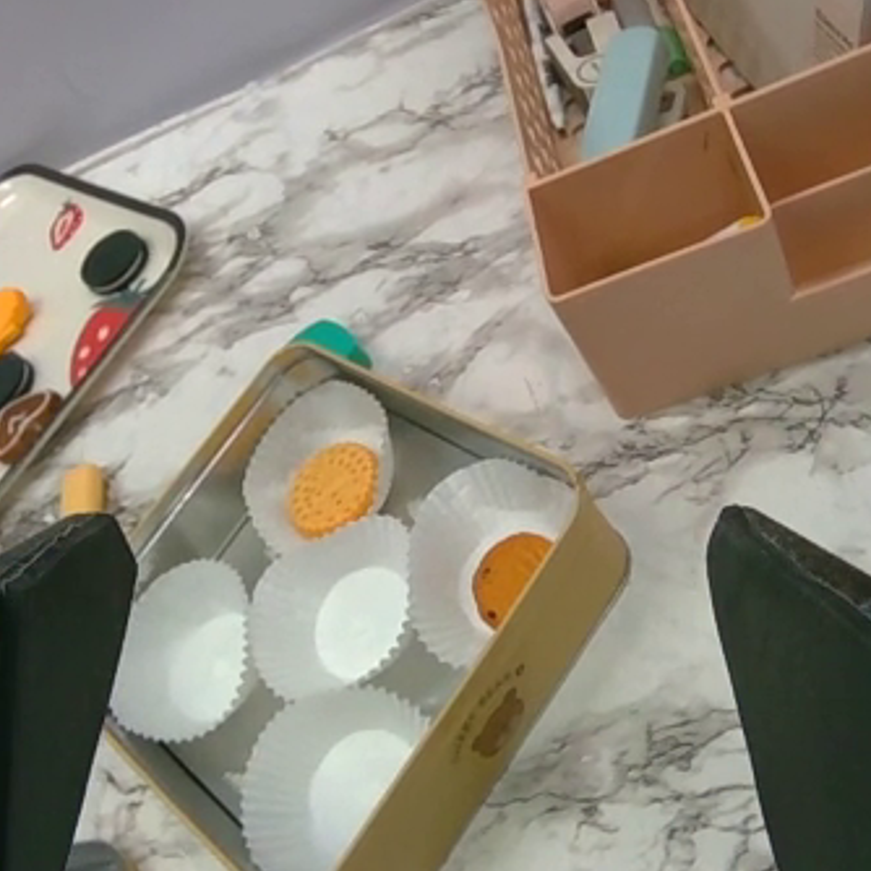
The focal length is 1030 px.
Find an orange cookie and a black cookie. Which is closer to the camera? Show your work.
Orange cookie: pixel (332, 488), depth ≈ 46.4 cm
Black cookie: pixel (113, 264), depth ≈ 65.0 cm
Compare the depths: 46.4 < 65.0
Closer to the camera: orange cookie
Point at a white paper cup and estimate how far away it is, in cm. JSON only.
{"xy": [332, 749], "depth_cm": 40.6}
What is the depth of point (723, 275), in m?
0.373
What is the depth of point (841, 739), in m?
0.098
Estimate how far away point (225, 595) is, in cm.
46.1
